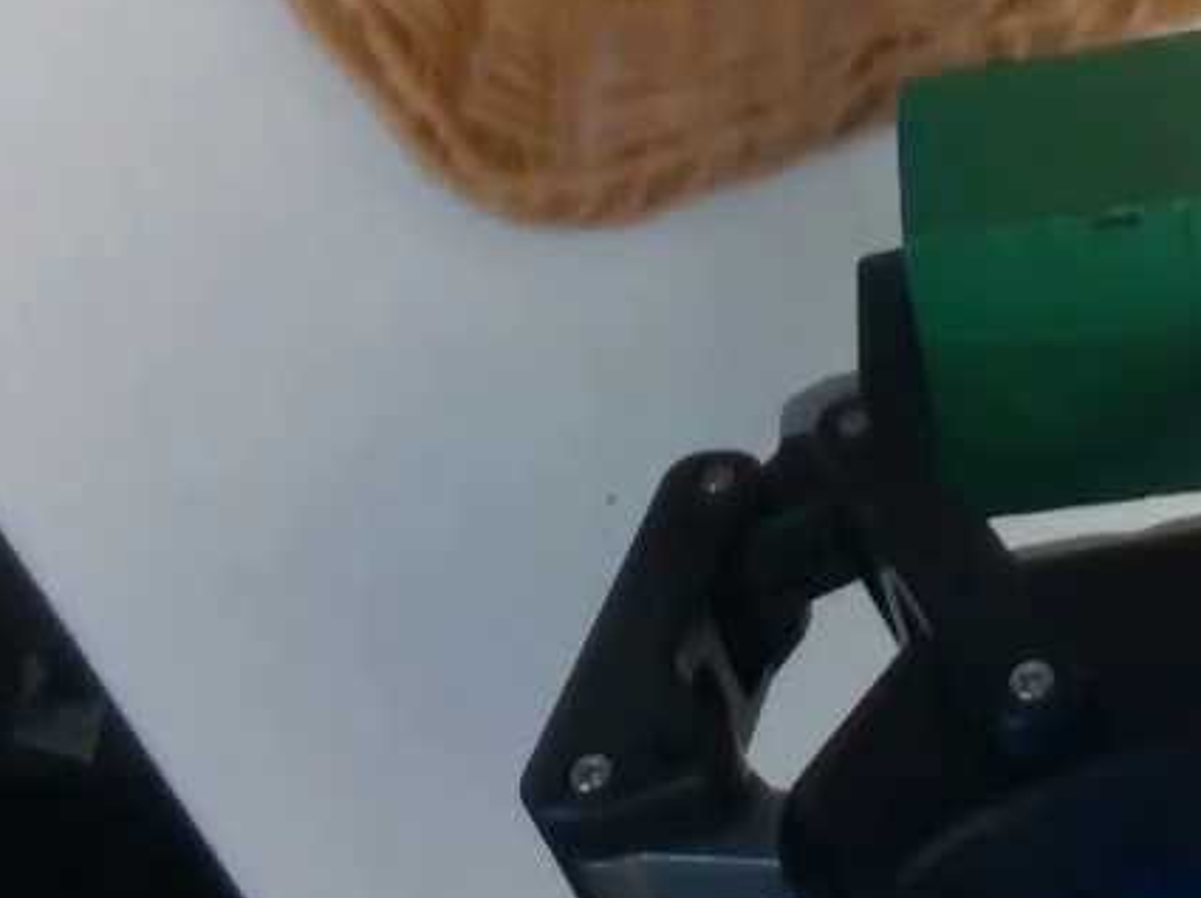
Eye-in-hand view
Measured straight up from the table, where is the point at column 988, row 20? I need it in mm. 57mm
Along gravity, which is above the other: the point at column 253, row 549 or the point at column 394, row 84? the point at column 394, row 84
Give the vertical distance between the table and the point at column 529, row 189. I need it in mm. 63mm
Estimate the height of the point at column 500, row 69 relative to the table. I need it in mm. 45mm
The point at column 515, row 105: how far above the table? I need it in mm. 49mm
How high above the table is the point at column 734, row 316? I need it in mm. 0mm
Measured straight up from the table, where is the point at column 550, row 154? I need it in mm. 54mm
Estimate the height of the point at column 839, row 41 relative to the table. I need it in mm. 51mm
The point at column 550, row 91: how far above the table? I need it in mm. 42mm
